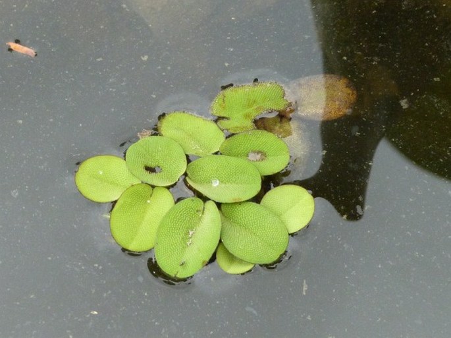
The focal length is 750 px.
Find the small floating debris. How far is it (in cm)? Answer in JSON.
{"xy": [20, 48], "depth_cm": 16.0}
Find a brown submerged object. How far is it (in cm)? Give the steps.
Pixel: (322, 96)
Edge pixels: (286, 95), (356, 98)
Size in pixels = √((356 - 286)² + (98 - 95)²) = 70 px
True size ≈ 1.5 cm
Distance = focal length × true size / size in pixels = 750 × 1.5 / 70 = 16.1 cm
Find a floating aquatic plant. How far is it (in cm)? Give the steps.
Pixel: (209, 181)
Edge pixels: (110, 215), (288, 161)
Size in pixels = √((288 - 110)² + (215 - 161)²) = 186 px
True size ≈ 3.7 cm
Distance = focal length × true size / size in pixels = 750 × 3.7 / 186 = 14.9 cm
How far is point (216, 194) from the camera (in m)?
0.147
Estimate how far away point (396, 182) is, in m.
0.155
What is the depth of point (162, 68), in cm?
16.0
